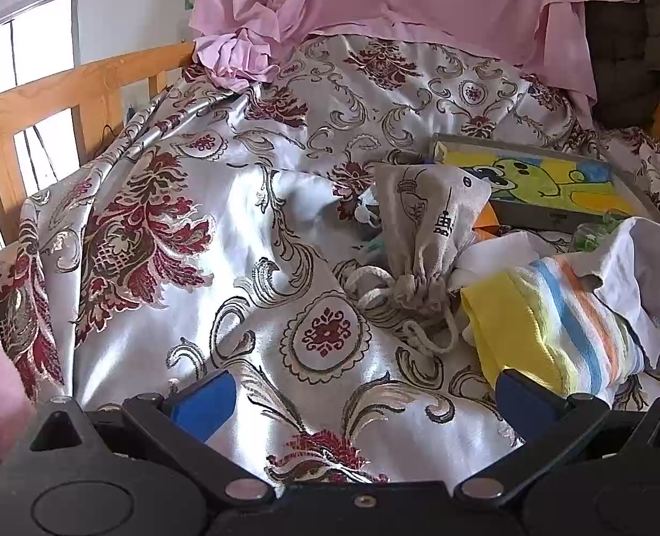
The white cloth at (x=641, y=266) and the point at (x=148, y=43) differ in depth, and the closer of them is the white cloth at (x=641, y=266).
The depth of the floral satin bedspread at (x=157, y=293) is 26.3 centimeters.
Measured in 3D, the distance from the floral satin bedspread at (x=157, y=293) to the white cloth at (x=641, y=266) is 40.5 centimeters.
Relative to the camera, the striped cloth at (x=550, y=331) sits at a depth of 22.6 centimeters.
